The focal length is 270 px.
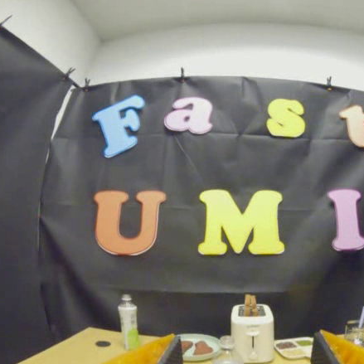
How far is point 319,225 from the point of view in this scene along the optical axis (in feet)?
3.21

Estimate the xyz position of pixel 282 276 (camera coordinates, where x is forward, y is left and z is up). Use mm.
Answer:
(918, -380, -417)

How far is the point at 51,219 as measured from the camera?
1.09 metres

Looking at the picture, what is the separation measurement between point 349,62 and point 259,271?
5.237 ft

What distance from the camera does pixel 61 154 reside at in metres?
1.23

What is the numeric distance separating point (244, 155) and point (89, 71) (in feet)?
4.17

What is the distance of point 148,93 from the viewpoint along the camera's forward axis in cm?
138.5

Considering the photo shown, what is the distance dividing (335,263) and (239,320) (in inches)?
21.68

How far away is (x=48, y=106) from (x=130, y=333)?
1243mm

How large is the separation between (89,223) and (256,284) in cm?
77.0

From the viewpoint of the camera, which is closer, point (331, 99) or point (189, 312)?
point (189, 312)

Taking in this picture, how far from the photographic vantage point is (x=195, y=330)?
882 millimetres

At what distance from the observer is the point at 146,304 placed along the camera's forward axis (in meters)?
0.95

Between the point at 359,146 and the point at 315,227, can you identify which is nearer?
the point at 315,227

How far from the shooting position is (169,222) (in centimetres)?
108.5

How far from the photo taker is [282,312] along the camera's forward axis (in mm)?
858

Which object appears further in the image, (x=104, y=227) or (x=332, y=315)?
(x=104, y=227)

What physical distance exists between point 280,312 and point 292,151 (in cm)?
80.3

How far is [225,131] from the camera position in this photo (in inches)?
48.11

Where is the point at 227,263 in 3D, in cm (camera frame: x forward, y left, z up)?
(98.0, -16.7, -36.0)

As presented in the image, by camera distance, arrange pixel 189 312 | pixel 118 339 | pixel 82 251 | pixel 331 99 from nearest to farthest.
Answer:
pixel 118 339 → pixel 189 312 → pixel 82 251 → pixel 331 99

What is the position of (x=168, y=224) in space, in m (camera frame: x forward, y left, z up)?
(1.081, 0.056, -0.194)

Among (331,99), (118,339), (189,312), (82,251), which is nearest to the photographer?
(118,339)
